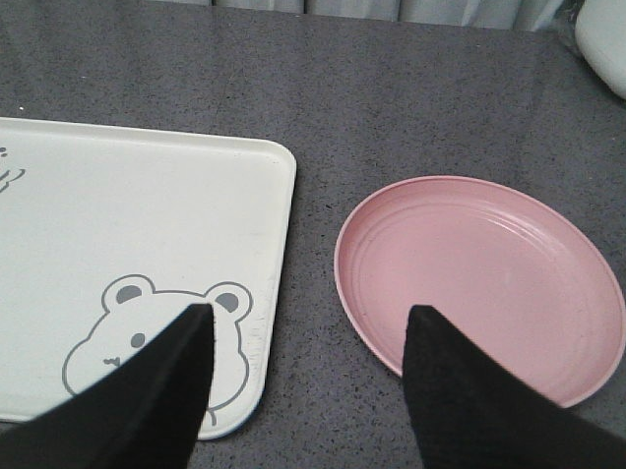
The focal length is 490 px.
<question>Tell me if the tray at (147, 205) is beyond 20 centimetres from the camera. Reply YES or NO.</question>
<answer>YES</answer>
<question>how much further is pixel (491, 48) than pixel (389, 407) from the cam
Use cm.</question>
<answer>31.1</answer>
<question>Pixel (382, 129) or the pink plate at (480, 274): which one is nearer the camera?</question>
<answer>pink plate at (480, 274)</answer>
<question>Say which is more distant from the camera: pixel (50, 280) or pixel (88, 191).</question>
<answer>pixel (88, 191)</answer>
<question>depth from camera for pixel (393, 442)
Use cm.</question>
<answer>29.4</answer>
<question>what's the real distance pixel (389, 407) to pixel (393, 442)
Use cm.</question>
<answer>2.1</answer>
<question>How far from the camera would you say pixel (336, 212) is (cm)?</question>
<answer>41.3</answer>
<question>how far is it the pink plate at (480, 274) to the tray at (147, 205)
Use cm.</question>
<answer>27.0</answer>
